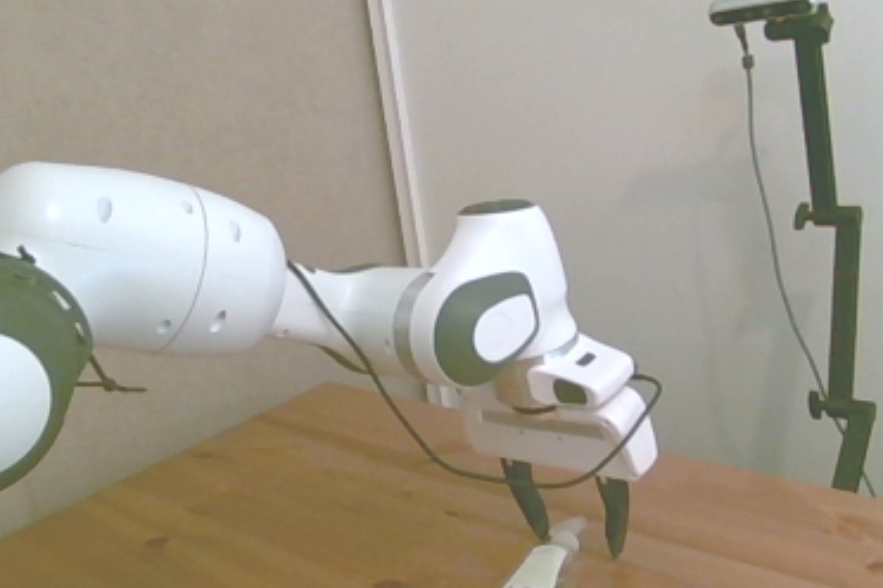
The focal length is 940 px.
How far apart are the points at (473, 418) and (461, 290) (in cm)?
22.4
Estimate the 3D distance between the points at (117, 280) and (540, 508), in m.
0.531
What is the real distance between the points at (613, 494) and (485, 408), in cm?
14.4
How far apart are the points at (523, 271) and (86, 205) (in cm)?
36.1
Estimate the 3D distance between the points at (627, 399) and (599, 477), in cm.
8.7
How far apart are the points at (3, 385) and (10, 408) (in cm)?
1.2
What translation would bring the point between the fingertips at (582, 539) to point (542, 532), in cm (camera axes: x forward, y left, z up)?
1.9, 3.7, 0.2
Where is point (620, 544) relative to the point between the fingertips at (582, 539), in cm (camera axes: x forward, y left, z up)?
-3.8, -3.0, 0.6
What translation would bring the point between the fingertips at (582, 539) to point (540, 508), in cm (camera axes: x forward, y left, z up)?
1.6, 4.0, 2.6
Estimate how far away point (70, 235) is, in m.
0.502
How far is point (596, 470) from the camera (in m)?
0.828
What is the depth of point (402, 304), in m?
0.744
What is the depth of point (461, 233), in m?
0.772
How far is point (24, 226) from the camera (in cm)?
49.4
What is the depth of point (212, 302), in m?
0.556
